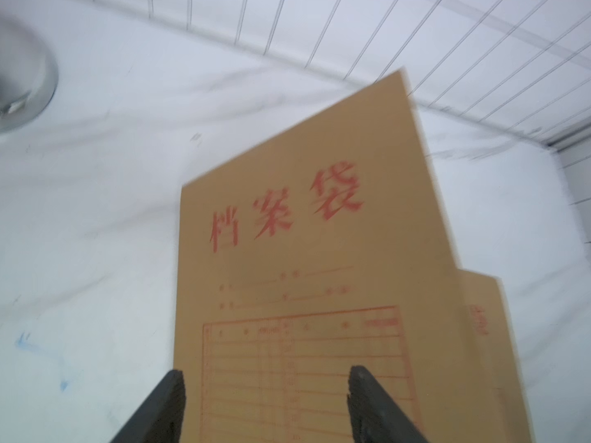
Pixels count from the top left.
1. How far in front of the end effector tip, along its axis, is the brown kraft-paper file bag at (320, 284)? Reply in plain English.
The remaining forward travel before the fingers are even with the brown kraft-paper file bag at (320, 284) is 8.9 centimeters.
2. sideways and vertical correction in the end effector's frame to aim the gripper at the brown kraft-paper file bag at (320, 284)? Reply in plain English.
To line the gripper up with the brown kraft-paper file bag at (320, 284) in its own frame, it should move 4.4 centimeters to the right and 3.2 centimeters down.
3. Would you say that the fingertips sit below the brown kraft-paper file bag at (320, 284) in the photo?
Yes.
